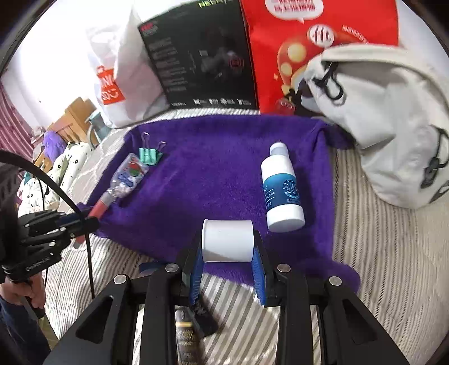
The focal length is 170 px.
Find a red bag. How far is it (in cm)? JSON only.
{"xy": [289, 51], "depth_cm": 16.7}
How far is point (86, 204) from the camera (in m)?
0.208
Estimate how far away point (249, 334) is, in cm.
12.1
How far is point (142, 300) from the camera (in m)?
0.061
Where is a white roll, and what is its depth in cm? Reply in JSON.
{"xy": [226, 241], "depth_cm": 10.4}
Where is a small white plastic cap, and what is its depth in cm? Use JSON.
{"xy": [278, 148], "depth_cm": 20.2}
